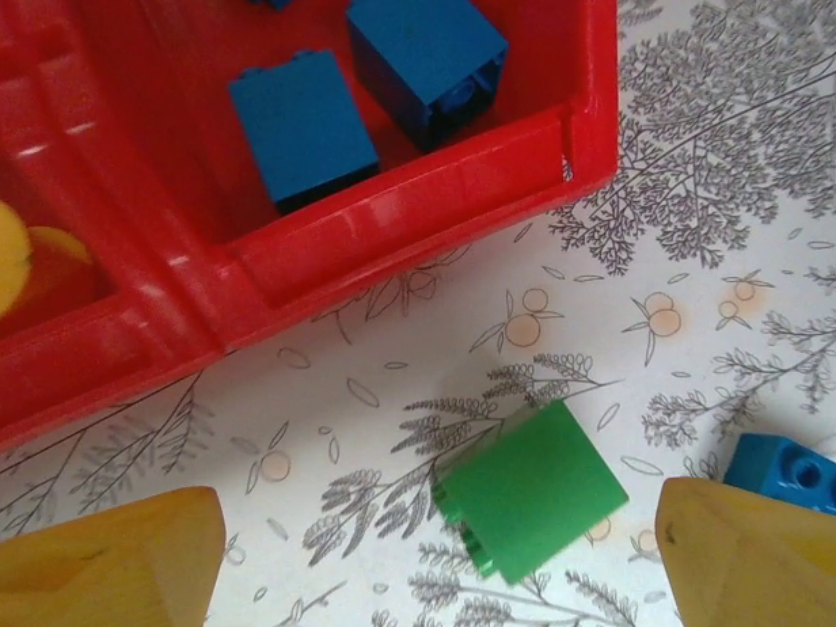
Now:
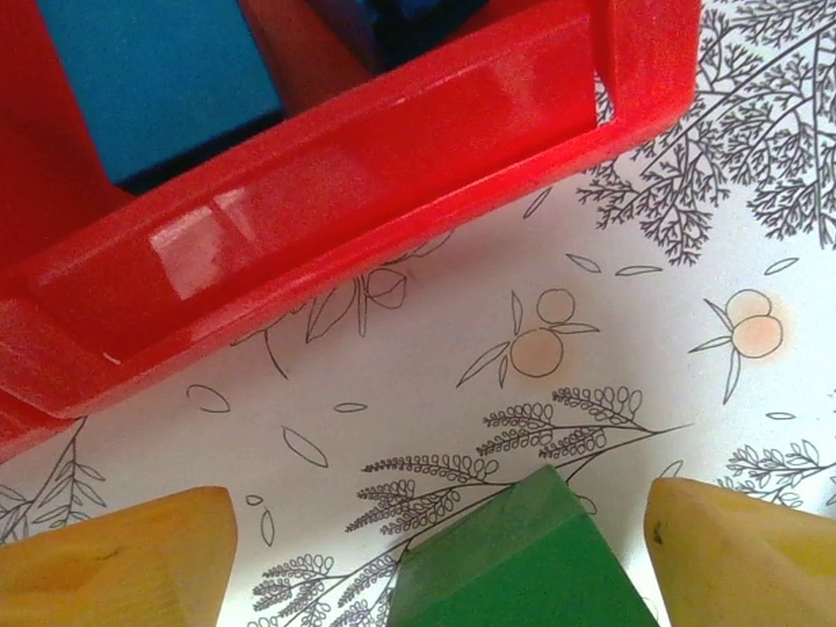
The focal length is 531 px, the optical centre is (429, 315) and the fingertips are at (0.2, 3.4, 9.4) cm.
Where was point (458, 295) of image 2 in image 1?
[470, 291]
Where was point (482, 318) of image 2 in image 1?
[486, 306]
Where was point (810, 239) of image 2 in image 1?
[695, 262]
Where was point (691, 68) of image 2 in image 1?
[615, 153]
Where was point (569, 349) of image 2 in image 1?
[544, 328]
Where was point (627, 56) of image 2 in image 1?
[580, 144]
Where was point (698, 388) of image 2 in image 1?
[628, 356]
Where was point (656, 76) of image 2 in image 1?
[597, 156]
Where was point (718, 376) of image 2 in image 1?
[641, 348]
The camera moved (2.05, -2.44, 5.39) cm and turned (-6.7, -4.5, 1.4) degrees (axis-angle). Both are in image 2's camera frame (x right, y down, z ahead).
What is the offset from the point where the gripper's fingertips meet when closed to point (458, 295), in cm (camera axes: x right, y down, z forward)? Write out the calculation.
In image 1: (470, 291)
Lens distortion: small
Corrected for the turn = (470, 291) rotated by (6.7, 4.5, -1.4) degrees = (512, 226)
Parallax in y = 226 - 295 = -69 px
Pixels from centre = 226 - 315 = -89 px
Depth = (focal length * move down - pixels from centre * move ahead) / parallax = (531 * (-2.44) - (-89) * 5.39) / (-69) = (-1295.64 - (-479.71)) / (-69) = -815.93 / (-69) = 11.8 cm
Right of the camera = (x - centre x) * depth / focal length = (458 - 429) * 11.8 / 531 = 0.6 cm
Down from the camera = (y - centre y) * depth / focal length = (295 - 315) * 11.8 / 531 = -0.4 cm
From the fingertips = (right, down, depth) - fingertips = (0.6, -0.4, 11.8) - (0.2, 3.4, 9.4) = (0.4, -3.8, 2.4) cm
If I closed now, would that point be between the fingertips? no
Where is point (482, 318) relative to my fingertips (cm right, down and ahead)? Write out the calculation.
In image 1: (486, 306)
Lens distortion: small
Corrected for the turn = (486, 306) rotated by (6.7, 4.5, -1.4) degrees = (528, 241)
Parallax in y = 241 - 318 = -77 px
Pixels from centre = 241 - 315 = -74 px
Depth = (focal length * move down - pixels from centre * move ahead) / parallax = (531 * (-2.44) - (-74) * 5.39) / (-77) = (-1295.64 - (-398.86)) / (-77) = -896.78 / (-77) = 11.6 cm
Right of the camera = (x - centre x) * depth / focal length = (482 - 429) * 11.6 / 531 = 1.2 cm
Down from the camera = (y - centre y) * depth / focal length = (318 - 315) * 11.6 / 531 = 0.1 cm
From the fingertips = (right, down, depth) - fingertips = (1.2, 0.1, 11.6) - (0.2, 3.4, 9.4) = (1.0, -3.3, 2.2) cm
If I closed now, would that point be between the fingertips? no
